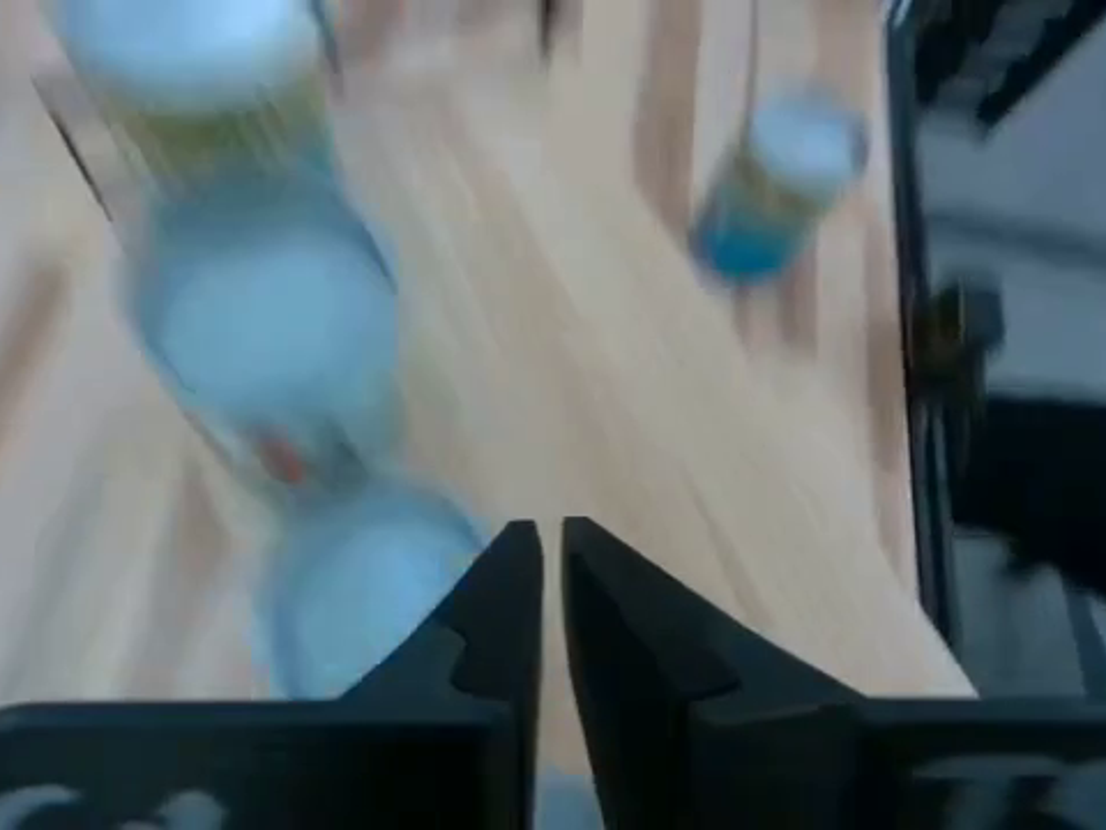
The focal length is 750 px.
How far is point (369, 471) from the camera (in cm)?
23.4
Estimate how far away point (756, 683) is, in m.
0.06
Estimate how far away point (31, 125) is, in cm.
47.1
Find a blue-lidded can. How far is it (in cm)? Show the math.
Position in the image: (798, 157)
Opposite edges: (726, 157), (821, 213)
Size in the image = √((821 - 726)² + (213 - 157)²) = 110 px
Physical size ≈ 6.0 cm
Distance from the camera = focal length × physical size / size in the image = 750 × 6.0 / 110 = 40.9 cm
